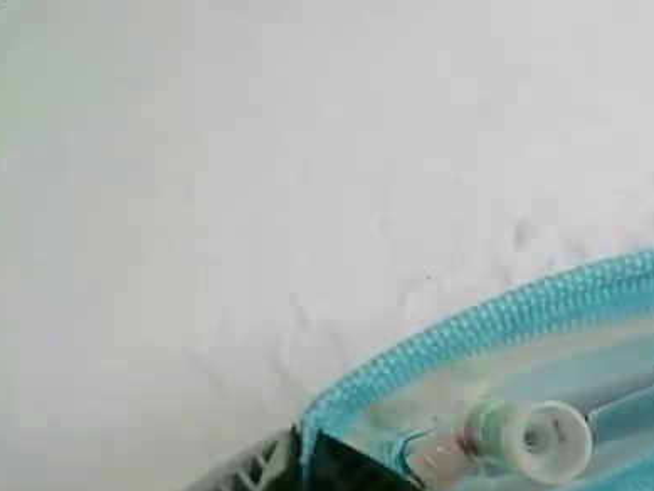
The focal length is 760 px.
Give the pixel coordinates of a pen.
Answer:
(530, 439)

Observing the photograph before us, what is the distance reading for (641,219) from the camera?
0.982 feet

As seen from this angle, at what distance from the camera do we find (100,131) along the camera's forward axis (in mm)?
350

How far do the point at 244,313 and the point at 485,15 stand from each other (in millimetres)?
163

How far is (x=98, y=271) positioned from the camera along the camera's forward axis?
0.33m

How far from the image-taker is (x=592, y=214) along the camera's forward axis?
0.994 ft

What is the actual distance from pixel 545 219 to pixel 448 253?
0.133ft

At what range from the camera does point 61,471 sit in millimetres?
308

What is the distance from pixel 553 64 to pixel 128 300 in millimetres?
204

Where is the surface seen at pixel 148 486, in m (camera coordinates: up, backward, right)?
(-0.096, -0.300, -0.071)

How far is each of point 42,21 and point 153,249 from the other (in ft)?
0.43

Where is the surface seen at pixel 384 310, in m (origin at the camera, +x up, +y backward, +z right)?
(-0.026, -0.305, 0.023)

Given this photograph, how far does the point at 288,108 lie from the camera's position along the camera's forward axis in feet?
1.11

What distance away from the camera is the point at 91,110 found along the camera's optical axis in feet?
1.16

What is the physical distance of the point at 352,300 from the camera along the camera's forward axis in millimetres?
308
